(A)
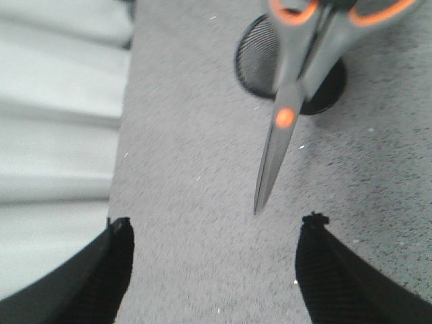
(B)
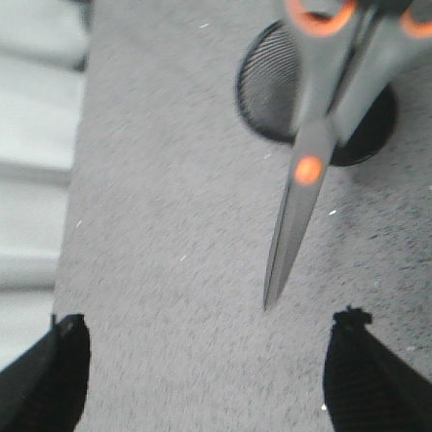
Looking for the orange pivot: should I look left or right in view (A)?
Right.

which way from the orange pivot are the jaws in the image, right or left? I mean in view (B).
Left.

